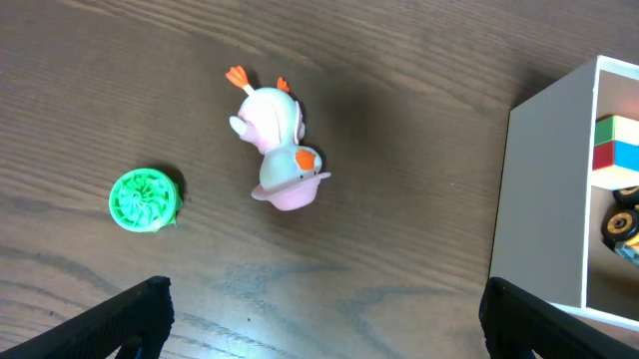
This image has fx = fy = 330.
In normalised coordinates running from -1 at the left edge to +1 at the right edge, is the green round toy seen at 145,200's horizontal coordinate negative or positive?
Negative
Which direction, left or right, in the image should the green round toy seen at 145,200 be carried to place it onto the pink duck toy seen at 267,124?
Right
